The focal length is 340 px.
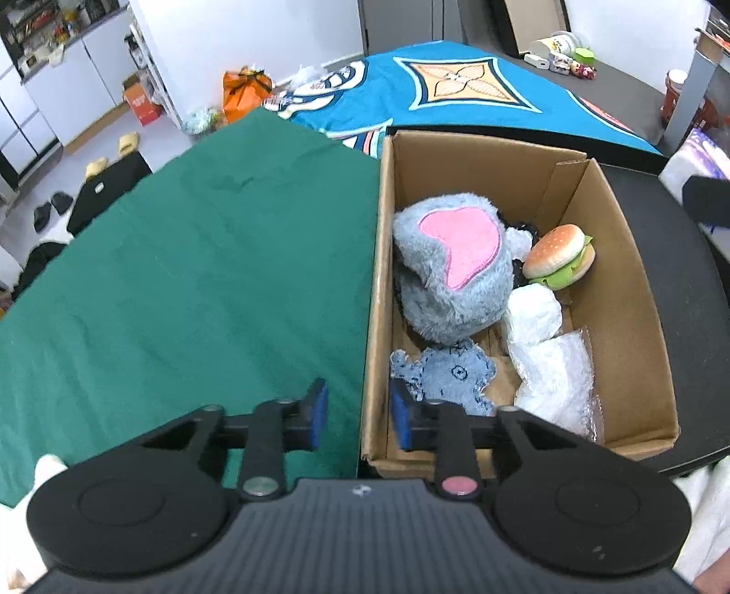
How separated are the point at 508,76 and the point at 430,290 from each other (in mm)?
476

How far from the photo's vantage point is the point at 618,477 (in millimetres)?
50

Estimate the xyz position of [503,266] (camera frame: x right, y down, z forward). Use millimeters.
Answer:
(77, -21, 171)

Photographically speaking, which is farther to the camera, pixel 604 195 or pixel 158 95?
pixel 158 95

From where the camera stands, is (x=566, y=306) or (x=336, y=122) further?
(x=336, y=122)

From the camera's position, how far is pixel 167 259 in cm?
31.7

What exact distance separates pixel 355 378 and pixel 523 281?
14.0 centimetres

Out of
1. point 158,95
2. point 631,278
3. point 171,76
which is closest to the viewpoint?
point 631,278

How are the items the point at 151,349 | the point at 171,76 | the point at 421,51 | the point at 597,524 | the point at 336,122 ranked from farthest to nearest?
the point at 171,76 → the point at 421,51 → the point at 336,122 → the point at 151,349 → the point at 597,524

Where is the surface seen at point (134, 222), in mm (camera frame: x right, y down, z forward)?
(-289, -106, 355)

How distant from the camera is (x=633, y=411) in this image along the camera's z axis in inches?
5.37

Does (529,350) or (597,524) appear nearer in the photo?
(597,524)

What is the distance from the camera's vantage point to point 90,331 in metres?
0.29

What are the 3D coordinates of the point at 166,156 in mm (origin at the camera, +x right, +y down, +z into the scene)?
(-834, -644, 1189)

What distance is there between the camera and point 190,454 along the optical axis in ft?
0.22

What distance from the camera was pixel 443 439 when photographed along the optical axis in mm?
78

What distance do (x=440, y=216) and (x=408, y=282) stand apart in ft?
0.14

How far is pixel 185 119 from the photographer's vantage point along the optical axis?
1.04 metres

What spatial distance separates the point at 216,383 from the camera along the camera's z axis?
24.6 cm

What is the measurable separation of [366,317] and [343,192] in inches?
5.60

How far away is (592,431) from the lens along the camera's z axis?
0.17 m

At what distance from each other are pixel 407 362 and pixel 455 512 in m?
0.15

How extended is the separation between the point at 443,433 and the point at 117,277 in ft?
1.27
